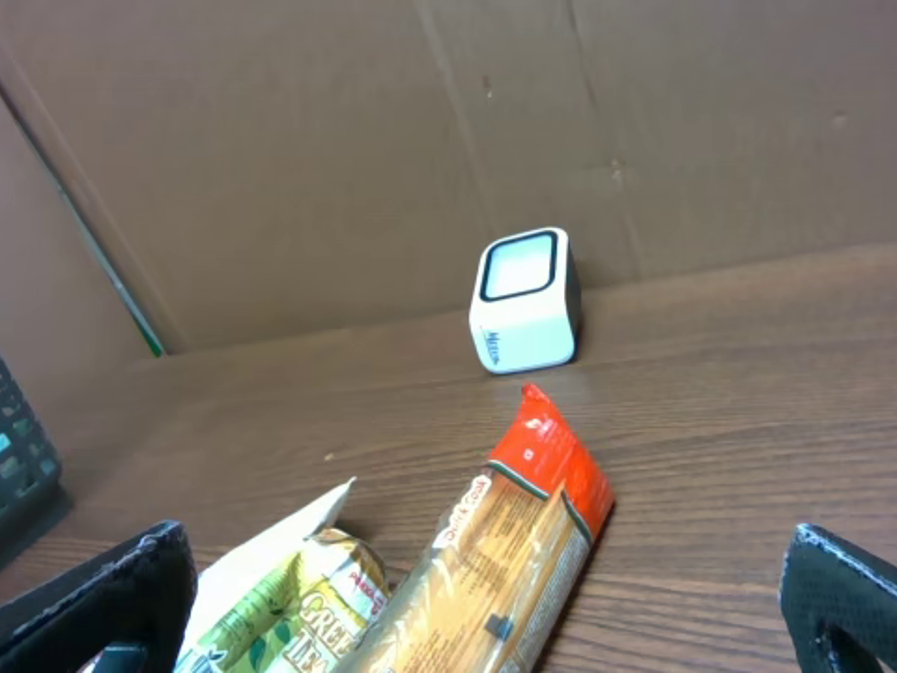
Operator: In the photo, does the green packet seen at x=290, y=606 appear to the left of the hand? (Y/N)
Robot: Y
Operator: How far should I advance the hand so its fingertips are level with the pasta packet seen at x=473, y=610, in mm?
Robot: 122
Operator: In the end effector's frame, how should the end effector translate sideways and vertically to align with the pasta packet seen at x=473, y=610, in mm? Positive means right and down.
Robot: (-6, 153)
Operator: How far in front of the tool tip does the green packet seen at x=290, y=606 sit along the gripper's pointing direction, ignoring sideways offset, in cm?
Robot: 15.5
